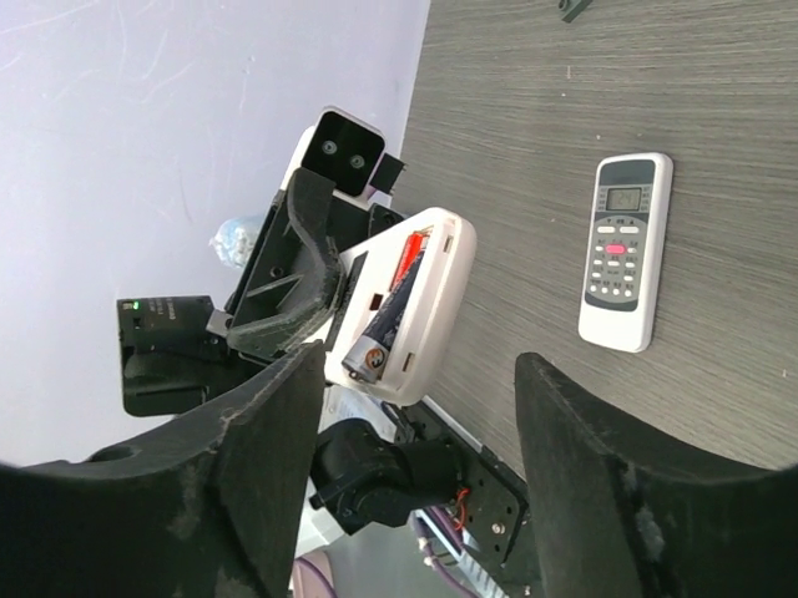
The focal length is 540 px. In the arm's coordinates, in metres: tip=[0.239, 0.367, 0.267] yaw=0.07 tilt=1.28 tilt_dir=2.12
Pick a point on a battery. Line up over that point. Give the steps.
Battery: at (364, 361)
Where the gripper would land: (417, 361)
Gap right in the image ≈ -0.001 m
Gap up in the image ≈ 0.000 m
Image right, in the arm's axes = (cos(yaw), sin(yaw)) = (cos(0.07), sin(0.07)) = (0.998, 0.070)
Image up, in the arm's axes = (-sin(yaw), cos(yaw)) = (-0.070, 0.998)
Move = gap right · image right + gap up · image up = -0.001 · (0.998, 0.070) + 0.000 · (-0.070, 0.998) = (-0.001, 0.000) m
Target = tip + move = (0.239, 0.367) + (-0.001, 0.000) = (0.238, 0.367) m
Distance to move = √((-0.001)² + 0.000²) = 0.001 m
Lined up before moving (within 0.02 m)? 0.001 < 0.02, so yes
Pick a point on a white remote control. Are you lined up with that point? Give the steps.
White remote control: at (632, 181)
Where the gripper would land: (417, 361)
Gap right in the image ≈ -0.089 m, ignoring height (the point only appears right of the landing spot because of the viewpoint)
Gap up in the image ≈ 0.126 m
Image right, in the arm's axes = (cos(yaw), sin(yaw)) = (cos(0.07), sin(0.07)) = (0.998, 0.070)
Image up, in the arm's axes = (-sin(yaw), cos(yaw)) = (-0.070, 0.998)
Move = gap right · image right + gap up · image up = -0.089 · (0.998, 0.070) + 0.126 · (-0.070, 0.998) = (-0.098, 0.120) m
Target = tip + move = (0.239, 0.367) + (-0.098, 0.120) = (0.141, 0.487) m
Distance to move = √((-0.098)² + 0.120²) = 0.155 m
Lined up (within 0.02 m)? 0.155 ≥ 0.02, so no
